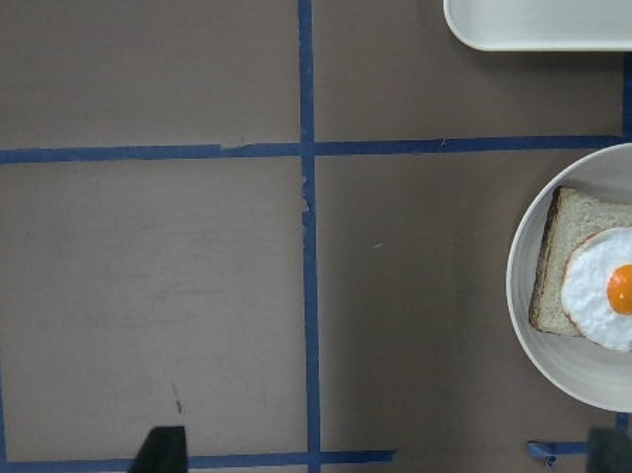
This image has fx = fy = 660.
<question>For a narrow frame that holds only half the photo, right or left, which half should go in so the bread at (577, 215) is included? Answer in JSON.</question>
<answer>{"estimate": "right"}</answer>
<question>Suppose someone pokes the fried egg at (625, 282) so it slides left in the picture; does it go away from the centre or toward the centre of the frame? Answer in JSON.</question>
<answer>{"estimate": "toward the centre"}</answer>
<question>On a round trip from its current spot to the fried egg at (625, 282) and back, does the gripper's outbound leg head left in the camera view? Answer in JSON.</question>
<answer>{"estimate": "no"}</answer>
